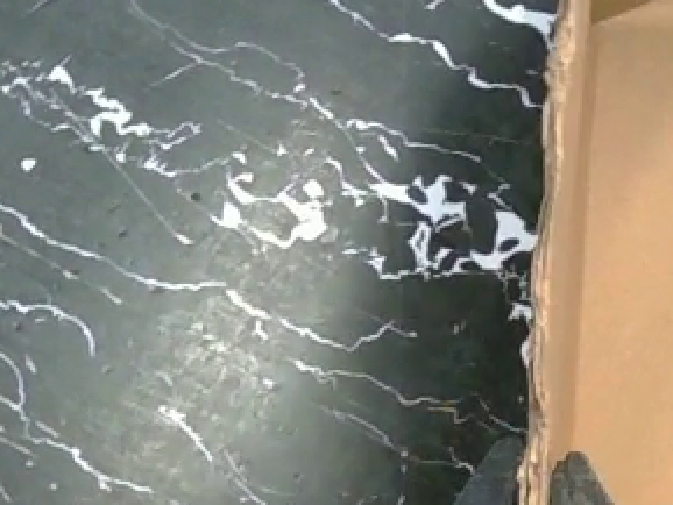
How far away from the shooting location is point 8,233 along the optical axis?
0.402m

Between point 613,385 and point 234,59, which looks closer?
point 613,385

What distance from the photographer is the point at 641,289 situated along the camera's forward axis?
40.0 cm

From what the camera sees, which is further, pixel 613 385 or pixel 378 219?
pixel 378 219

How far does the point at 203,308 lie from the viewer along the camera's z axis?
40.2 cm

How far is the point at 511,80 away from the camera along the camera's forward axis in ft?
1.439

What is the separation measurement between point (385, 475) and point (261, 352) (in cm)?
6.7

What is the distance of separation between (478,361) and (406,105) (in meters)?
0.111

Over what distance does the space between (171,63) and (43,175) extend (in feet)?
0.214

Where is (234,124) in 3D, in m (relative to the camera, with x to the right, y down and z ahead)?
(-0.038, -0.050, 0.421)

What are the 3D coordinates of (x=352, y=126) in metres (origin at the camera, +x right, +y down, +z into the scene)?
(0.009, -0.051, 0.426)

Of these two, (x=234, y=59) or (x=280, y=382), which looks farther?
(x=234, y=59)

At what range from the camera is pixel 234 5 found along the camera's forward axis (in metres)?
0.434

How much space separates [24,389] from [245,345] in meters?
0.078

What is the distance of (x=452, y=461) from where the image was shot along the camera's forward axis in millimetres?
395

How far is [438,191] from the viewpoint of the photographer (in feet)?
1.387

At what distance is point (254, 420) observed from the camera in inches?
15.46

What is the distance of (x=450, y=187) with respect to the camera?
0.424 metres

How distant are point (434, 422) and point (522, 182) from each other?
0.109 m

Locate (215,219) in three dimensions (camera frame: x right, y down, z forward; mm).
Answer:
(-44, -12, 411)

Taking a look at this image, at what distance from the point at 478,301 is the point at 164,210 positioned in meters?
0.127
